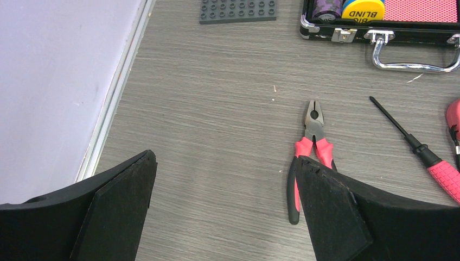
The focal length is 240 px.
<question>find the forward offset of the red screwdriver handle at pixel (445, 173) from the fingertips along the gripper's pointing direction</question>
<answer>4.6 centimeters</answer>
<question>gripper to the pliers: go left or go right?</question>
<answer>right</answer>
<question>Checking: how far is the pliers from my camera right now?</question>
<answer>29.9 centimeters</answer>
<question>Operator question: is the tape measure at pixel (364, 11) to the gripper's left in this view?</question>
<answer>no</answer>
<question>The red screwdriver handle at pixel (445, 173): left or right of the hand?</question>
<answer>right</answer>
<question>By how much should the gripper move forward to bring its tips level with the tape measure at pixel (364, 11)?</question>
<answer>22.8 centimeters</answer>
